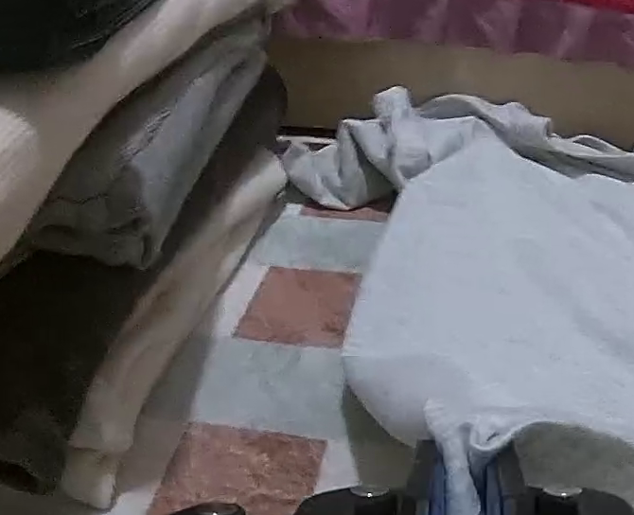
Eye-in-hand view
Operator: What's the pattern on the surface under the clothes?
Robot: Reddish-brown, grey and white checks
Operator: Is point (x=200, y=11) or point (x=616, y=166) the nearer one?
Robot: point (x=200, y=11)
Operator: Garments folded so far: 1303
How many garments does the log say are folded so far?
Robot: The log says 1303 garments have been folded so far.
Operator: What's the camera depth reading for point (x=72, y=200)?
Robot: about 25.1 centimeters
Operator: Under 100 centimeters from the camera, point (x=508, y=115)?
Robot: yep
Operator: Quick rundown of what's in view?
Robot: A stack of folded clothes, a pale grey garment in the gripper, a checked floor surface and some pink fabric at the top.
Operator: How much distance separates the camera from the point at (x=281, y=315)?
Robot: about 38.4 centimeters
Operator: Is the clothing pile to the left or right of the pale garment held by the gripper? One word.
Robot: Left
